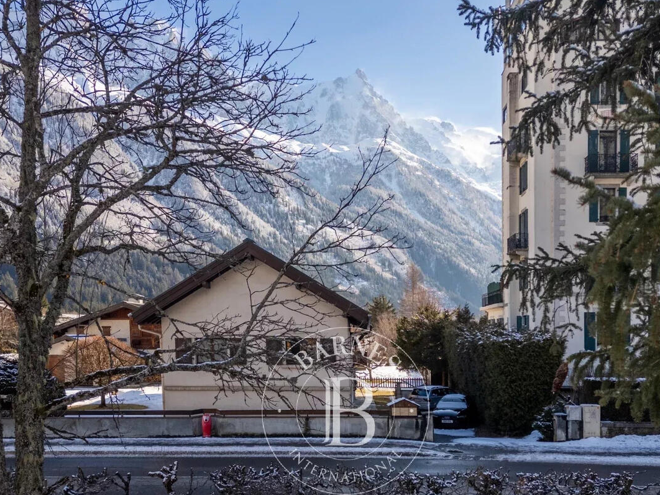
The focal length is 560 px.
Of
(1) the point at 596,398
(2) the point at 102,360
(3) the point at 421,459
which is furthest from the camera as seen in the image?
(2) the point at 102,360

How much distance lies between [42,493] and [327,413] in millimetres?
11604

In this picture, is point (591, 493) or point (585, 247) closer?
point (585, 247)

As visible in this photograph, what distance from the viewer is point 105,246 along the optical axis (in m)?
6.25

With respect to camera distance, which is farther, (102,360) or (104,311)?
(102,360)

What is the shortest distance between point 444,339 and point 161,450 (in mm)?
15868

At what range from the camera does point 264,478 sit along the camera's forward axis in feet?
26.9

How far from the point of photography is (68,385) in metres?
5.67

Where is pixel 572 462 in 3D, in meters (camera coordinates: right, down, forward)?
(6.16, 5.47, 14.10)

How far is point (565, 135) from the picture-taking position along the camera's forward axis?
76.7ft

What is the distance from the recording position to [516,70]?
27820 mm

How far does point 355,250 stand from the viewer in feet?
19.8

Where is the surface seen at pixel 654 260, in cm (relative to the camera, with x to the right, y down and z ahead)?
(205, 8, 349)

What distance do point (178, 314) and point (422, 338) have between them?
1497 cm

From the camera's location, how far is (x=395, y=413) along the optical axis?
56.1 feet

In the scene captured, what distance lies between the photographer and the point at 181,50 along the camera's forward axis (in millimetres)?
5599

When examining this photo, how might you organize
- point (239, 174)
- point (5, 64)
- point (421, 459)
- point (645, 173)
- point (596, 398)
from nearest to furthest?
1. point (645, 173)
2. point (5, 64)
3. point (239, 174)
4. point (421, 459)
5. point (596, 398)

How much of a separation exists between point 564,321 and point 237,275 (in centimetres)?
1349

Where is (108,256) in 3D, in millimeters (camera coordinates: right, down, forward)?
(-2559, 103, 6548)

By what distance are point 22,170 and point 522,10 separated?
663 centimetres

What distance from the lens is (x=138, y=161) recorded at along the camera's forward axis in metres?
6.84

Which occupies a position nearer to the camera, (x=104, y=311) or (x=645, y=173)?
(x=645, y=173)

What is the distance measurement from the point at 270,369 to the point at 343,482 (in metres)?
3.83
